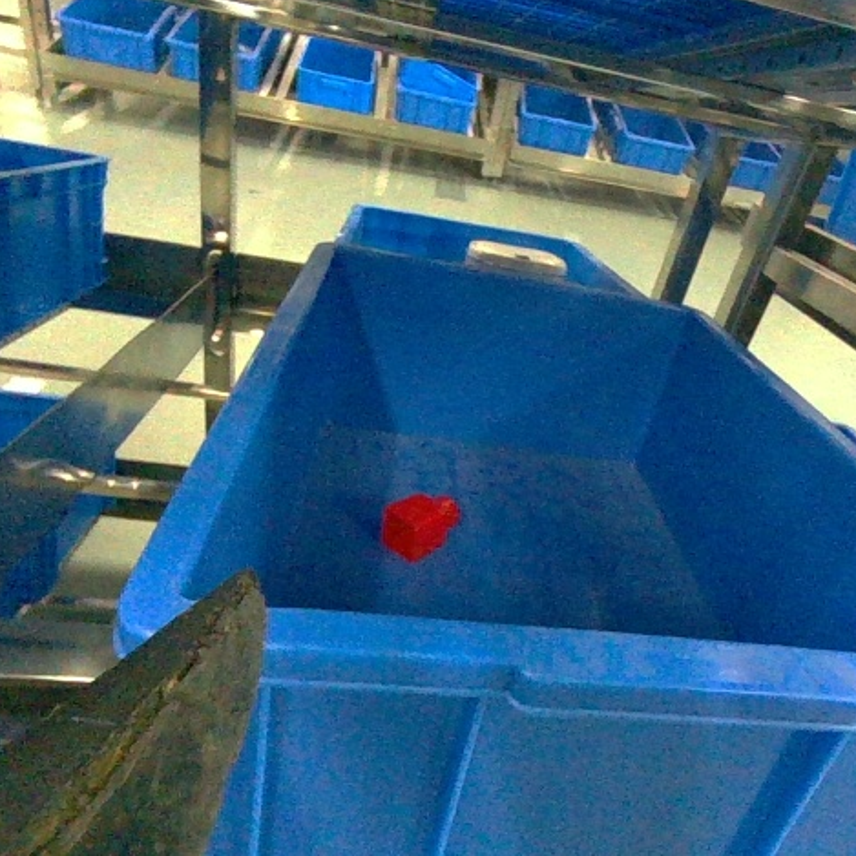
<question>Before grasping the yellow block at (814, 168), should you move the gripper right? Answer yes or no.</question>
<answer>I can't find the yellow block in this picture.</answer>
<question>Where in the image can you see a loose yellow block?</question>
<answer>I can't see the loose yellow block here.</answer>
